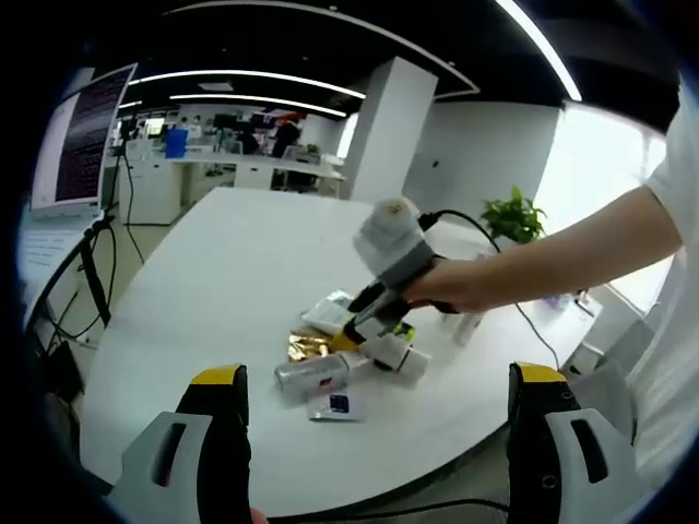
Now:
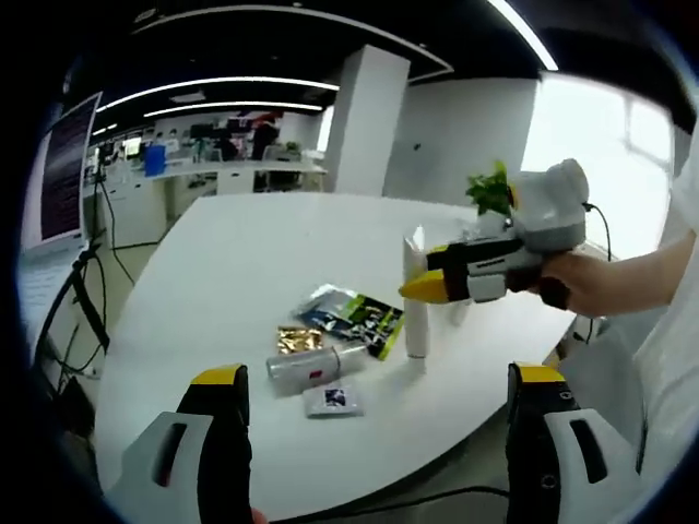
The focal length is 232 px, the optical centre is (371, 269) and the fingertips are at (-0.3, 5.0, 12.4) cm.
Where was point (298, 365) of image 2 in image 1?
[308, 372]
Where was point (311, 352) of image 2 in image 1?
[321, 359]
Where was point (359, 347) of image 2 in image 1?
[368, 358]
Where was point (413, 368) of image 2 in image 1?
[417, 383]
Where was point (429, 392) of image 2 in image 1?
[431, 406]
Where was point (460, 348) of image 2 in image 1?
[464, 368]
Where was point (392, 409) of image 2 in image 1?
[394, 419]
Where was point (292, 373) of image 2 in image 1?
[301, 381]
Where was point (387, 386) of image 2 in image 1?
[391, 397]
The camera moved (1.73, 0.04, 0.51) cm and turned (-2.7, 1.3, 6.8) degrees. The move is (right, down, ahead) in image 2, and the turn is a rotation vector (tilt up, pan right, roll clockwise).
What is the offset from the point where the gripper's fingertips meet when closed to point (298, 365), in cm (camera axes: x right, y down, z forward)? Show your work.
Same point in image 1: (308, 372)
Lens distortion: too large to triangulate
Estimated depth: about 22.5 cm
Right of the camera: about -7.9 cm
Down from the camera: about 10.3 cm
Offset = (right, down, depth) - fingertips = (-7.9, 10.3, 22.5) - (-0.3, 5.0, 12.4) = (-7.6, 5.3, 10.1) cm
Between the fingers? no
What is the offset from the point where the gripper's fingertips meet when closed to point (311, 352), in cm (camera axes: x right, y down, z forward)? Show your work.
Same point in image 1: (321, 359)
Lens distortion: too large to triangulate
Estimated depth: about 24.7 cm
Right of the camera: about -6.9 cm
Down from the camera: about 9.5 cm
Offset = (right, down, depth) - fingertips = (-6.9, 9.5, 24.7) - (-0.3, 5.0, 12.4) = (-6.6, 4.5, 12.3) cm
Between the fingers? no
